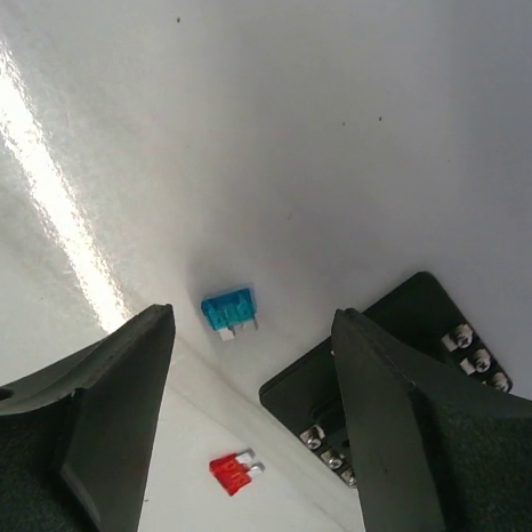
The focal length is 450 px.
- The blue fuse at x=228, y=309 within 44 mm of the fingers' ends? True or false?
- true
